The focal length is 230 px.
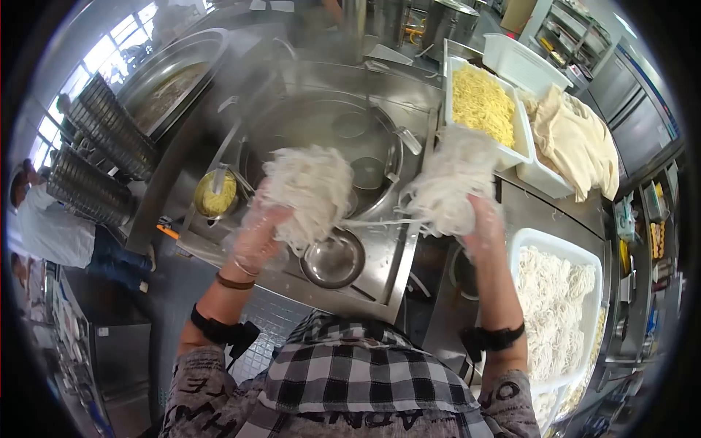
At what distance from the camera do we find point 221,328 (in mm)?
271

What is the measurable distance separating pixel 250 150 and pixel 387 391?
71.0 cm

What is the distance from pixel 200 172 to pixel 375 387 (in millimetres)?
1147

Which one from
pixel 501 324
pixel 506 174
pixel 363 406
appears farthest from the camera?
pixel 506 174

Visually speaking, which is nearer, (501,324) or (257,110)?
(501,324)

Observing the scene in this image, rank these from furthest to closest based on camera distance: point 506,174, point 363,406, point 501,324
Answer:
1. point 506,174
2. point 501,324
3. point 363,406

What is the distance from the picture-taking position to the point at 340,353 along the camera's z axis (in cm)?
22.5

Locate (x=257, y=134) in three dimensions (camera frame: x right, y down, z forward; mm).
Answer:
(-311, -285, 668)

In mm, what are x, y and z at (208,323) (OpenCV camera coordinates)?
(-212, 154, 259)

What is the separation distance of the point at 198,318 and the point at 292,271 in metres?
0.284

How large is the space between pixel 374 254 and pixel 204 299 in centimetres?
43.0

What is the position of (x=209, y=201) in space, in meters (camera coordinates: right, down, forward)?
(-0.422, -0.056, 0.578)

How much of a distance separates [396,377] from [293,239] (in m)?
0.215

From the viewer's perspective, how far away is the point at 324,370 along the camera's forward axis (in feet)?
0.644

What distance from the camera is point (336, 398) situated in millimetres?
167

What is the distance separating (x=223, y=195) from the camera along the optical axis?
0.579 meters

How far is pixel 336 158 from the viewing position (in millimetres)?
256

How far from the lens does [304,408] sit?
0.486 feet

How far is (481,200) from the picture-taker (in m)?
0.241

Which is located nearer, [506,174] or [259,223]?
[259,223]

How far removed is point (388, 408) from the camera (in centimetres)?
15.9

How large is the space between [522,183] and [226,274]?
3.141 ft

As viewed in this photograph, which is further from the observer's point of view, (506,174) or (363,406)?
(506,174)
